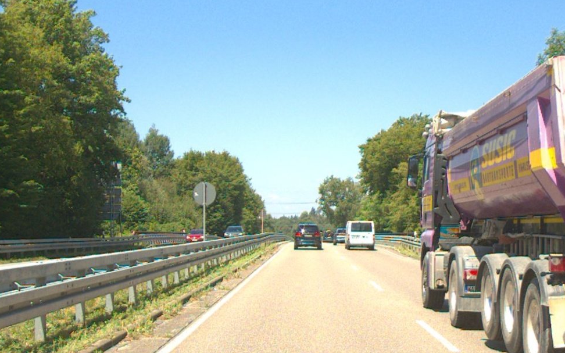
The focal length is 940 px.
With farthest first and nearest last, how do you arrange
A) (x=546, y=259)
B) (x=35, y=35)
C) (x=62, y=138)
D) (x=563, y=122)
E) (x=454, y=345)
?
(x=62, y=138) → (x=35, y=35) → (x=454, y=345) → (x=546, y=259) → (x=563, y=122)

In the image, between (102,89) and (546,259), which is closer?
(546,259)

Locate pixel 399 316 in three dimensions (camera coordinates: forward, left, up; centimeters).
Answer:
(1643, -207, -236)

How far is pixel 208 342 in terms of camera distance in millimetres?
12498

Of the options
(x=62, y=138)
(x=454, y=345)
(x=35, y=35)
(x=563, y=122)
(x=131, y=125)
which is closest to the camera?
(x=563, y=122)

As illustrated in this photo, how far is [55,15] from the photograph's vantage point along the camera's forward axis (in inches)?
2266

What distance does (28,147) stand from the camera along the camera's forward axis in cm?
5353

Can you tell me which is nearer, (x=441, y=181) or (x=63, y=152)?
(x=441, y=181)

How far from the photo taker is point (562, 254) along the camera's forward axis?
10609mm

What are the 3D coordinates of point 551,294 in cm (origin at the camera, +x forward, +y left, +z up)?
(925, -269, -113)

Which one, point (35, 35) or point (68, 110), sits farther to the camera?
point (68, 110)

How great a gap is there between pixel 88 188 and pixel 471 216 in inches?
1860

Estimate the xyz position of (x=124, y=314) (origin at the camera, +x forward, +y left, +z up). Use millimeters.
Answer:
(14818, 2487, -2081)

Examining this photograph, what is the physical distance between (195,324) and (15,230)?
108 ft

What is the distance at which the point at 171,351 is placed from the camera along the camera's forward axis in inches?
454

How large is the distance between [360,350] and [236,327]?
10.1ft

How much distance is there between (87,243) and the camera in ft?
189

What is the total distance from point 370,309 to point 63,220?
144 feet

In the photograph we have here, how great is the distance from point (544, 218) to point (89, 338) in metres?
5.78

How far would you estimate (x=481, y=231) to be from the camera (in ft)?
59.5

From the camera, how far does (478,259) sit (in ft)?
44.2

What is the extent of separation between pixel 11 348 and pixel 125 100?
58506 millimetres

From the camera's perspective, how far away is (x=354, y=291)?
23.1 metres
